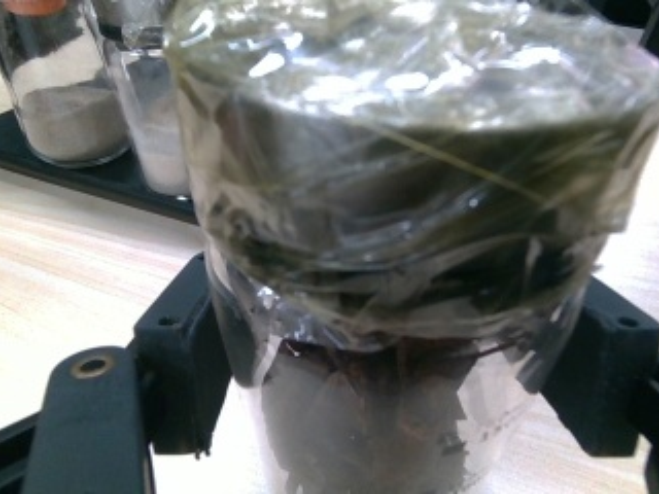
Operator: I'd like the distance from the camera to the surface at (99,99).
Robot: It's 26.3 centimetres away.
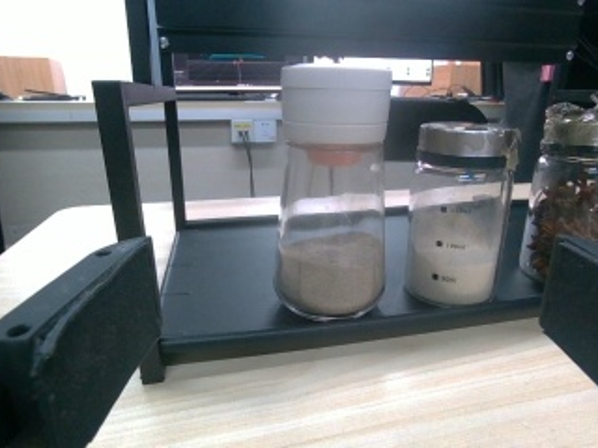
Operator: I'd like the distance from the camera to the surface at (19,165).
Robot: It's 147.5 centimetres away.
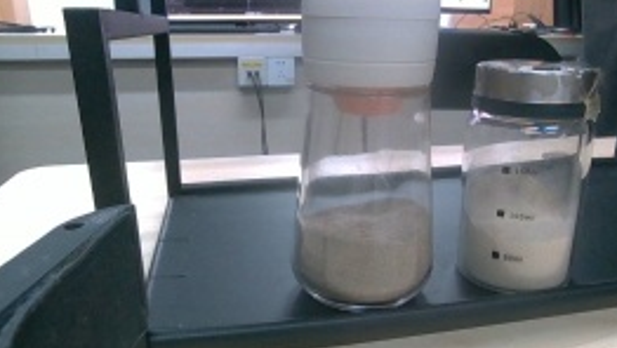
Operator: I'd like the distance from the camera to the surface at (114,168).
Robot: It's 19.3 centimetres away.
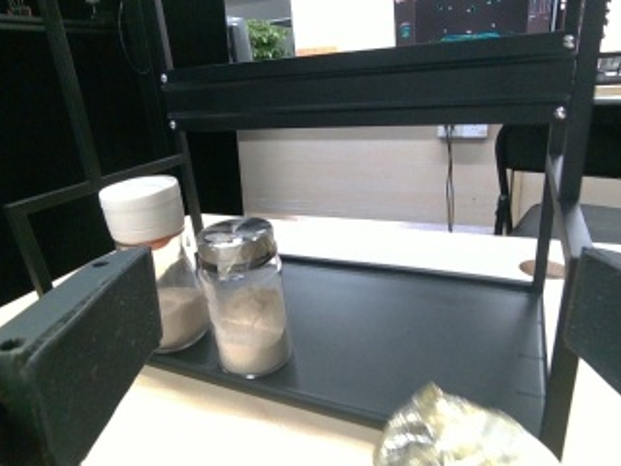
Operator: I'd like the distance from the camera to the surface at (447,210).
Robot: It's 167.8 centimetres away.
